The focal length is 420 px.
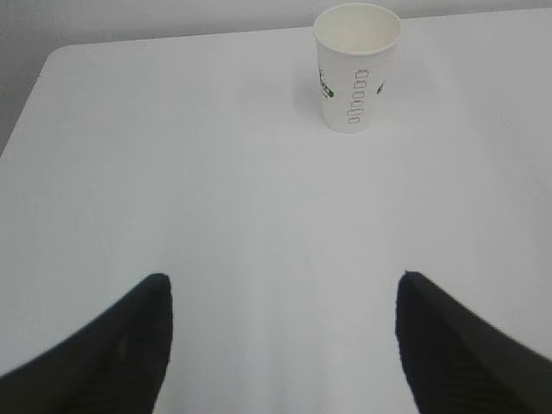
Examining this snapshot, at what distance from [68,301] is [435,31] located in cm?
56.7

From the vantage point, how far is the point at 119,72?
22.99 inches

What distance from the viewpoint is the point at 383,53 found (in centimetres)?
39.7

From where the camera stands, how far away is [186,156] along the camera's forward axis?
1.574ft

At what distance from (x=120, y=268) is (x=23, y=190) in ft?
0.53

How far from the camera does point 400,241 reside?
399 millimetres

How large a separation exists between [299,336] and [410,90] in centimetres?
33.8

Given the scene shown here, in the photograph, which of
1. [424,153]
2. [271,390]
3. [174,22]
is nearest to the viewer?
[271,390]

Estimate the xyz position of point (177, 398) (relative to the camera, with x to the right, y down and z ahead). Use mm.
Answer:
(-75, 156, 325)

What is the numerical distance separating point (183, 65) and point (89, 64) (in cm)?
13.5

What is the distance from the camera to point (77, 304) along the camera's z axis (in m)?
0.38

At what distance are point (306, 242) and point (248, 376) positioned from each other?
129 mm

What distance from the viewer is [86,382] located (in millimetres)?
71

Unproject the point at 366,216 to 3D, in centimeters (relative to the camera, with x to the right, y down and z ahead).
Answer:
(9.0, 2.3, 41.8)

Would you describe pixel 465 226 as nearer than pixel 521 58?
Yes

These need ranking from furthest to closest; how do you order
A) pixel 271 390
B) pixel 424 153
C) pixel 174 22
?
1. pixel 174 22
2. pixel 424 153
3. pixel 271 390

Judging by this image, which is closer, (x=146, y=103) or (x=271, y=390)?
(x=271, y=390)

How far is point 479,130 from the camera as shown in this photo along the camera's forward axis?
0.48 meters

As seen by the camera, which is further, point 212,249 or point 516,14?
point 516,14

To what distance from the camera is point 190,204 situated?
437mm

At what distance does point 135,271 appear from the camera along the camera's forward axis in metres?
0.39

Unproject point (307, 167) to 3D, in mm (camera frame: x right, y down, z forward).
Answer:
(34, -28, 462)

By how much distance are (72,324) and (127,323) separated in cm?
32.5
